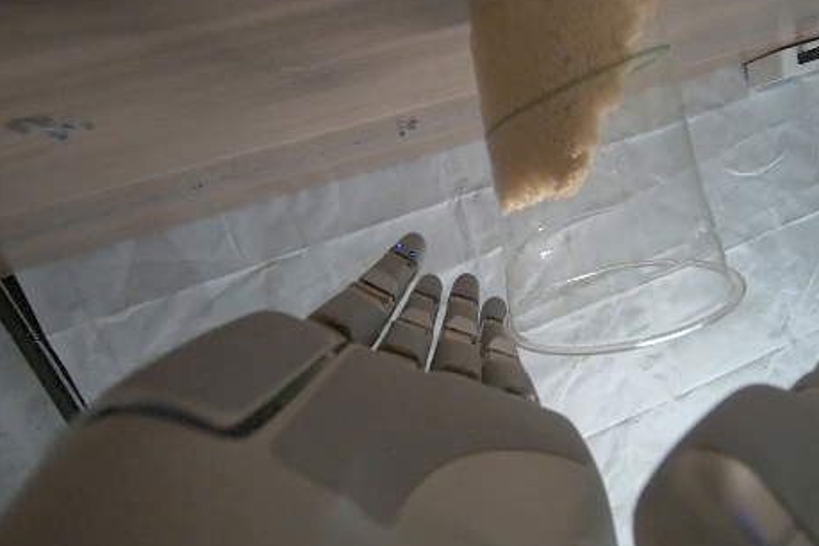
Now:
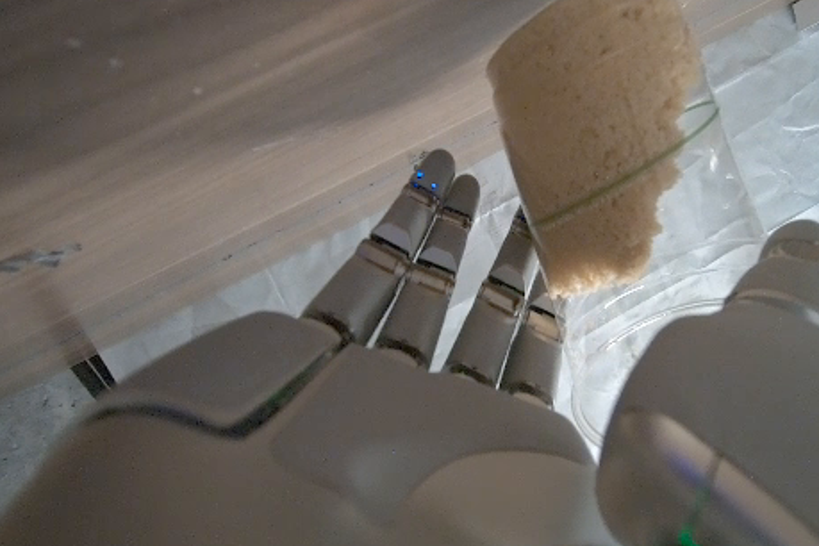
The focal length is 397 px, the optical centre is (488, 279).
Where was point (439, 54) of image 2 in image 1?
[461, 22]
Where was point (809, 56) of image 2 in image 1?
[754, 111]
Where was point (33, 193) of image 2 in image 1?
[91, 54]
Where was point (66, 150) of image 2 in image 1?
[143, 20]
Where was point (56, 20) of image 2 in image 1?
out of view
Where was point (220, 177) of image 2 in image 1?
[240, 89]
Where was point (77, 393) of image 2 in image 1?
out of view
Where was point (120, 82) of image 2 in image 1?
out of view
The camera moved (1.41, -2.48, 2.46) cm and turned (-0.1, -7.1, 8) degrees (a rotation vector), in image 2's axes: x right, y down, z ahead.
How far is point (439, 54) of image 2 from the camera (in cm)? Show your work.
In image 1: (461, 22)
Lens distortion: small, but non-square pixels can throw off triangulation
Depth by eye: about 15.3 cm
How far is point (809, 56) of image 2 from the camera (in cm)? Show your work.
In image 1: (754, 111)
Lens distortion: small, but non-square pixels can throw off triangulation
Depth by eye: about 67.5 cm
